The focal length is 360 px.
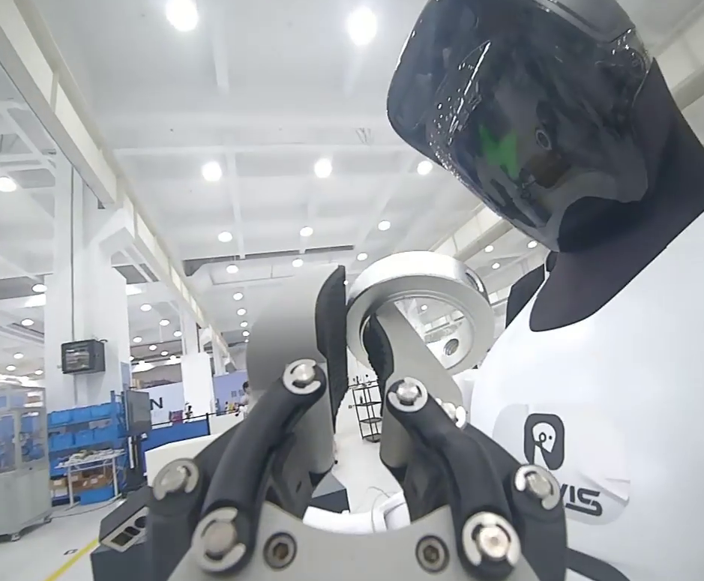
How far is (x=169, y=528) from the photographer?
64 mm

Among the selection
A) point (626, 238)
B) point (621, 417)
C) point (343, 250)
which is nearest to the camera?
point (621, 417)

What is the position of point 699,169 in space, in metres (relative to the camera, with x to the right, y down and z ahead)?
(0.240, -0.084, 0.233)

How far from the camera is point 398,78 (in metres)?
0.30

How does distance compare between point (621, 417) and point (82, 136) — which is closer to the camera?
point (621, 417)

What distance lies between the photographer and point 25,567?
10.237 feet

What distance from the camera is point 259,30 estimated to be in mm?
4263

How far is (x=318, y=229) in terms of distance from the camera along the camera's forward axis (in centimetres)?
786.2

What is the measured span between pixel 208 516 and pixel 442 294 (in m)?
0.09

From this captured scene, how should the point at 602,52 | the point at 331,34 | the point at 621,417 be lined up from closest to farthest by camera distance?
the point at 621,417 → the point at 602,52 → the point at 331,34

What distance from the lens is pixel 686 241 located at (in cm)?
20.8

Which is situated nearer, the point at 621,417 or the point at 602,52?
the point at 621,417

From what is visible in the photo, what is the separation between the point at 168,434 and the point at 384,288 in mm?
7781

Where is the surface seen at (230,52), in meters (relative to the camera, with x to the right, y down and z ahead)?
(-1.503, -2.940, 4.420)

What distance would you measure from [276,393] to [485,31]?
0.28m

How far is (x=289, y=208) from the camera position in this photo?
7.15 m

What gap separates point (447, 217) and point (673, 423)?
8.43 metres

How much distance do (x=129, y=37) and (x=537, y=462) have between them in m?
5.66

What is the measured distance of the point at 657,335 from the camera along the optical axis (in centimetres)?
18.6

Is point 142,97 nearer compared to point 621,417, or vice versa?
point 621,417

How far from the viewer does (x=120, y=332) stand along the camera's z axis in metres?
6.30

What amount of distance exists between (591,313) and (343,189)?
6890mm

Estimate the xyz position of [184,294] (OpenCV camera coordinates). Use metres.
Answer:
(-3.696, 0.099, 7.901)
